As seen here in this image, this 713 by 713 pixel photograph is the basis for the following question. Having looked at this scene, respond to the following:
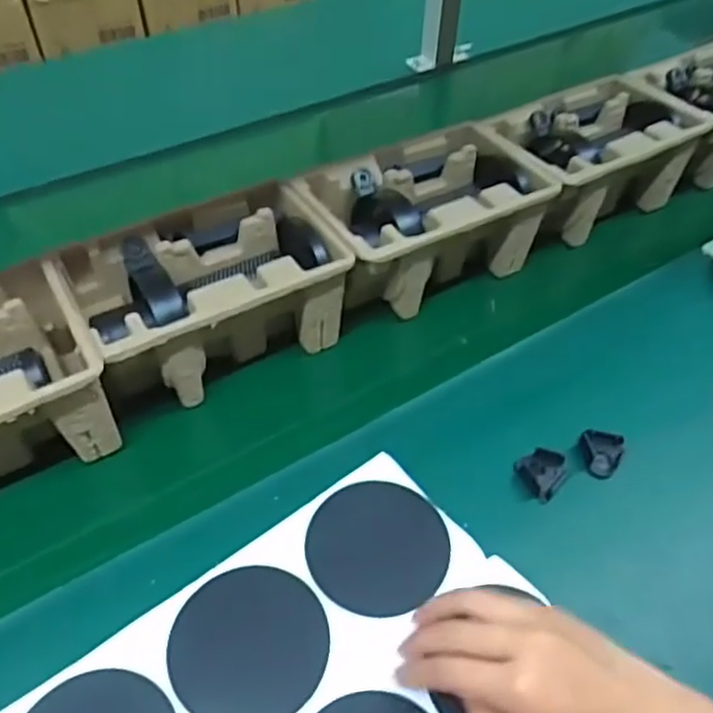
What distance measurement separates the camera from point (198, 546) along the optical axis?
0.48 meters

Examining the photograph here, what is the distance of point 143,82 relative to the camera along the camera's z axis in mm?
1046

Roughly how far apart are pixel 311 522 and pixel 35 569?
0.716ft

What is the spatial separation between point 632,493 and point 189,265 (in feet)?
1.38

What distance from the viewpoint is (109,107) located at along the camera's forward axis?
1.03 m

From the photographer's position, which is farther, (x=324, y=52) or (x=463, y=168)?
(x=324, y=52)

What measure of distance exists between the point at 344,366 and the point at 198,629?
0.31 m

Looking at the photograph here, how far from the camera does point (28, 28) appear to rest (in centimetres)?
156.1

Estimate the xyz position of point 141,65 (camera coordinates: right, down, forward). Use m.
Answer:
(-0.342, -0.464, 1.043)

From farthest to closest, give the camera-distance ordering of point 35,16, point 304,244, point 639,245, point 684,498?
point 35,16 > point 639,245 > point 304,244 > point 684,498

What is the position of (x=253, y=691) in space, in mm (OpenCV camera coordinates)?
(-60, 193, 377)

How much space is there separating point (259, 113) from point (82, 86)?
0.28m

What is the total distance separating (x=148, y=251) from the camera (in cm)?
55.5

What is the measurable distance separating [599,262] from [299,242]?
400 mm

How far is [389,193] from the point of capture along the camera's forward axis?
620 mm

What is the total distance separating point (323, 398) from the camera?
2.099 feet

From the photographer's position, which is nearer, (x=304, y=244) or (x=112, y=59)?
(x=304, y=244)

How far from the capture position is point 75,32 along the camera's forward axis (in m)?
1.64

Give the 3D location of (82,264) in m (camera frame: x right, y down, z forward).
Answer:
(-0.231, -0.078, 0.550)

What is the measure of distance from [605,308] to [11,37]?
155.7 cm

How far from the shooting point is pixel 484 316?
71.4 centimetres

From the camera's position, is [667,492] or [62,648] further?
[667,492]

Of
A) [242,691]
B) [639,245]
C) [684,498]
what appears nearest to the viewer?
[242,691]
